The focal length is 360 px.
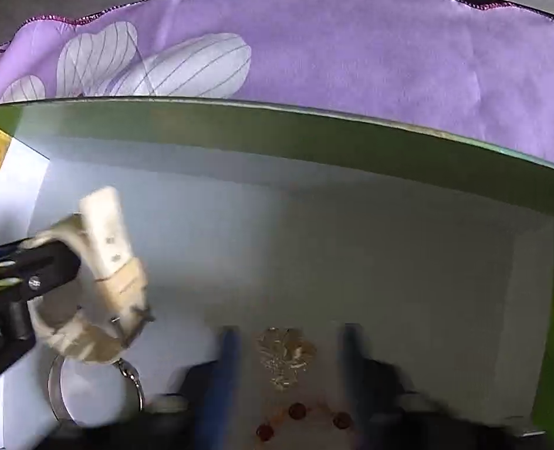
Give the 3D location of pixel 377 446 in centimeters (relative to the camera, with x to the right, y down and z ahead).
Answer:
(2.0, 4.5, 6.1)

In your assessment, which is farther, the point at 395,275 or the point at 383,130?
the point at 395,275

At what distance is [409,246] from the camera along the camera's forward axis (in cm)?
15.0

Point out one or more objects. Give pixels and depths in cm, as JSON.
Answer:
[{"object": "gold flower brooch", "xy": [287, 352], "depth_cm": 14.9}, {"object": "purple floral cloth", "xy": [415, 44], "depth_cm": 18.3}]

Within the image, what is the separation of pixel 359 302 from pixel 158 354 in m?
0.10

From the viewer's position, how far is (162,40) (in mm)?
208

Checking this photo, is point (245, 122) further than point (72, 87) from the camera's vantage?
No

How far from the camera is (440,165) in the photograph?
105mm

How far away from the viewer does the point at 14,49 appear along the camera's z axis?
226 mm

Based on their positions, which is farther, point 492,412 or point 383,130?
point 492,412

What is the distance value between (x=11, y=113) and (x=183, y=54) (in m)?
0.11

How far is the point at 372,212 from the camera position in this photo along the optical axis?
0.509ft

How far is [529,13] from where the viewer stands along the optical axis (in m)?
0.18

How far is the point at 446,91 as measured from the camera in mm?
173

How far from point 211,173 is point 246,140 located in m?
0.05

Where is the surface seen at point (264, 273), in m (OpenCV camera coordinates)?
(-0.005, 0.021, 0.159)

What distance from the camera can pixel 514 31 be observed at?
0.586 ft

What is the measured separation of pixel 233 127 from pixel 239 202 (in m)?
0.06
